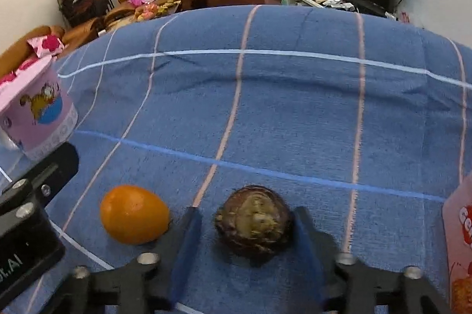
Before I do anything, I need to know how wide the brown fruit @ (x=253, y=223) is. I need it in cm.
Close to 3.5 centimetres.
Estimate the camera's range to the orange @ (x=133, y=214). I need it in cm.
Approximately 11.1 centimetres.
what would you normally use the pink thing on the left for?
holding drinks
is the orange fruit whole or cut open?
it looks whole
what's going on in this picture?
a black gripper is reaching toward a round dark brown fruit on a blue checked cloth, with a small orange fruit and a pink cup with a cartoon on it off to the left.
